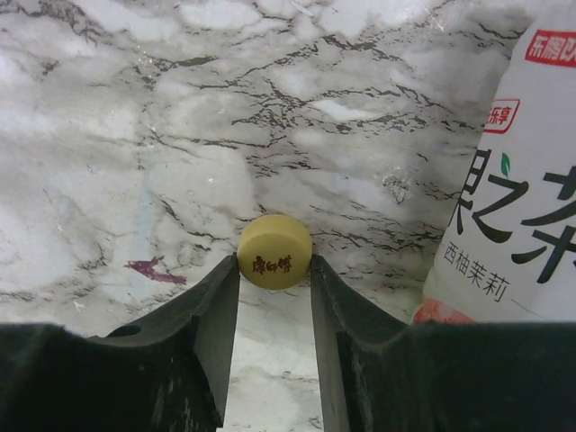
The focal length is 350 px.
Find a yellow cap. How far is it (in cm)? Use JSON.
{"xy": [274, 249], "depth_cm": 13.7}
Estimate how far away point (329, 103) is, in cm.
11.9
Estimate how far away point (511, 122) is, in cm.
8.8
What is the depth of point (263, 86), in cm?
11.9
